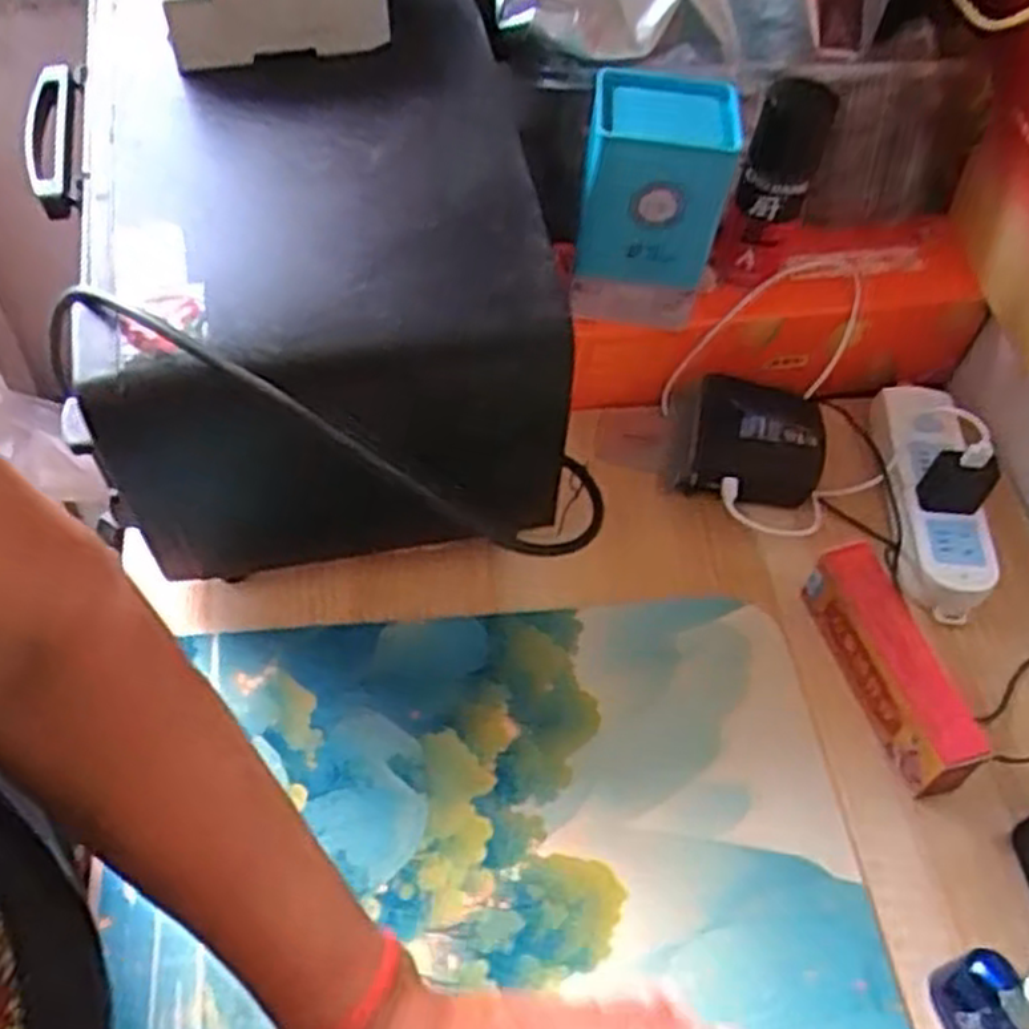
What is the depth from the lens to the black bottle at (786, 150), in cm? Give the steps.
Edges: (810, 79), (763, 223)
Physical size parallel to the image plane ≈ 9.4 cm
Apparent size = √((810 - 763)² + (223 - 79)²) = 151 px
Focal length ≈ 1010 px
Depth = focal length · physical size / apparent size = 1010 · 9.4 / 151 = 62.9 cm
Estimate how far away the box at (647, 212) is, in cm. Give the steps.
Edges: (673, 74), (641, 324)
Physical size parallel to the image plane ≈ 15.4 cm
Apparent size = √((673 - 641)² + (324 - 74)²) = 252 px
Depth = focal length · physical size / apparent size = 1010 · 15.4 / 252 = 61.7 cm
